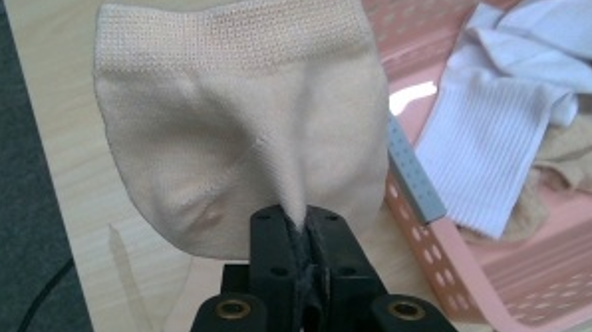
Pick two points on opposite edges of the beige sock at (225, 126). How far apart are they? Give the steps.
Actual size ≈ 8.6 cm
Opposite edges: (107, 139), (388, 109)
Apparent size = √((388 − 107)² + (139 − 109)²) = 283 px
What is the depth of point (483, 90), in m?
0.280
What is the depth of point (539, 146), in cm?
26.7
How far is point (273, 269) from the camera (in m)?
0.084
